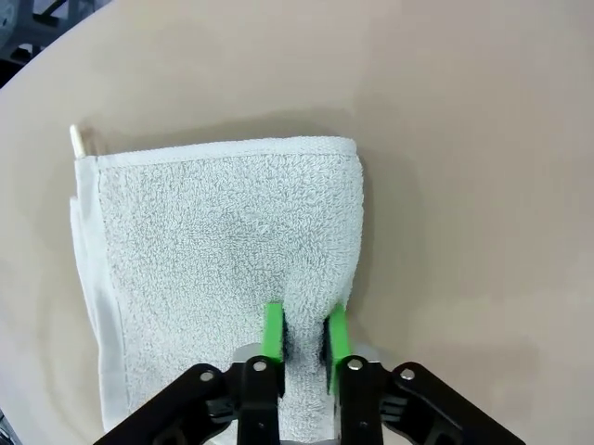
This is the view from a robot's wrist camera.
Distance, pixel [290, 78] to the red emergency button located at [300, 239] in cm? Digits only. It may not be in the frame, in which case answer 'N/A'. N/A
